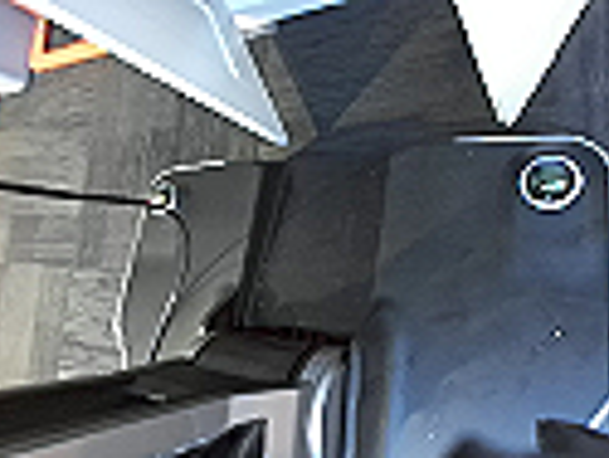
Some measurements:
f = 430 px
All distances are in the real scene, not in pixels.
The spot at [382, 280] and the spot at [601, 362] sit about 0.23 m from each other.
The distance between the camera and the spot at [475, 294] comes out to 0.43 m.
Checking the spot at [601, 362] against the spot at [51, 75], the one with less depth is the spot at [601, 362].
